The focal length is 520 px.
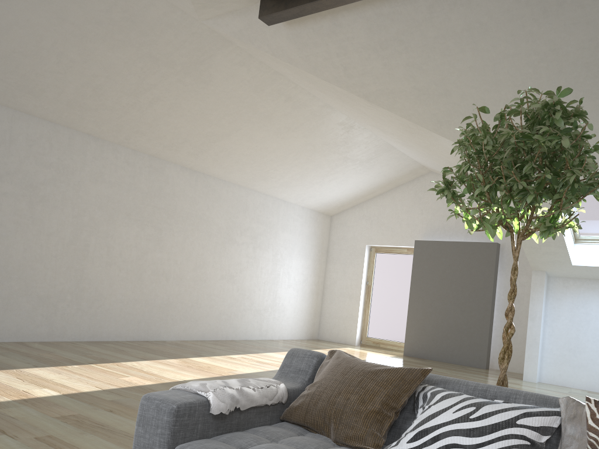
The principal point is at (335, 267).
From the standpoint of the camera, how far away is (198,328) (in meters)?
8.69

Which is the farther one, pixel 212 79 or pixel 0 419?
pixel 212 79

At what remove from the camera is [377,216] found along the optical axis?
11012 mm

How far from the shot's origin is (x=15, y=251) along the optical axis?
6.28 m

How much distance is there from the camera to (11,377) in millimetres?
4337

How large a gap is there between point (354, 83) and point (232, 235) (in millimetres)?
4403

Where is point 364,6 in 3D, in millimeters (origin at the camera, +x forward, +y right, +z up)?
(4634, 261, 2334)

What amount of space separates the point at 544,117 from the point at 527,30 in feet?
8.97

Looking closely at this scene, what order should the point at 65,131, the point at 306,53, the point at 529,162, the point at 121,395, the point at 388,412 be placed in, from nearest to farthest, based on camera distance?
the point at 388,412, the point at 529,162, the point at 121,395, the point at 306,53, the point at 65,131

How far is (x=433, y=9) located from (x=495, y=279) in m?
5.74

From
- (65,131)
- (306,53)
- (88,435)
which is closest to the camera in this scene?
(88,435)

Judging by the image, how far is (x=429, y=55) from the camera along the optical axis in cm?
492

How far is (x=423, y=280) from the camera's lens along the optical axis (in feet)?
32.5

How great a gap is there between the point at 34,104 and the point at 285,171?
401 centimetres

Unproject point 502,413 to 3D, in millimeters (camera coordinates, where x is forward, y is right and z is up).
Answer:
(1760, 565, -493)

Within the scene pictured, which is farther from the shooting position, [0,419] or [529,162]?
[0,419]

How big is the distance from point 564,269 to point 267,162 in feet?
16.3

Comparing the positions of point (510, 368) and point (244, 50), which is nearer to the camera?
point (244, 50)

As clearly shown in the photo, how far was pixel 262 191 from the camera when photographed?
9.72 meters

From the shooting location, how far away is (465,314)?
938cm

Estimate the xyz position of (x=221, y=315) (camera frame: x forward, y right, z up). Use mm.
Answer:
(9114, -1992, -841)

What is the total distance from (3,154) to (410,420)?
6.15m

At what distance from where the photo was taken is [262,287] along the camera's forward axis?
9.93m
